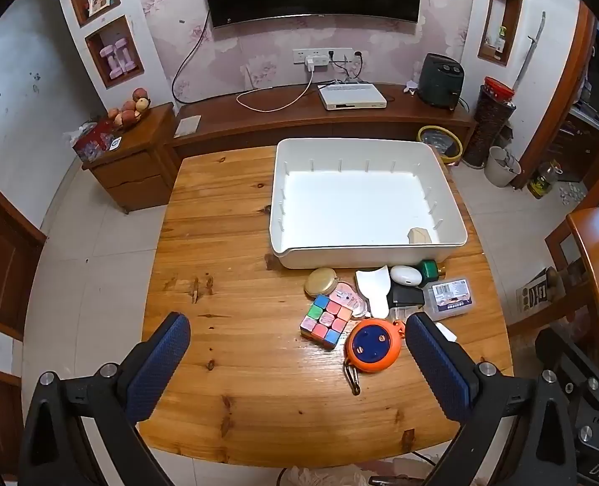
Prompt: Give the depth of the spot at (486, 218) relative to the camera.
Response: 1.215 meters.

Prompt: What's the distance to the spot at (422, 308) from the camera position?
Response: 0.377 meters.

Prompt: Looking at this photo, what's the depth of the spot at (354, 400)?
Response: 0.316 meters.

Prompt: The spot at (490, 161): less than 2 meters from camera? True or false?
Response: True.

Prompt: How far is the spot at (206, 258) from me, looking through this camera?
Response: 0.444 meters.

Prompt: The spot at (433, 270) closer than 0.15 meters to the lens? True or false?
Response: False.

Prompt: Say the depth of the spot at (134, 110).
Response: 1.012 meters.

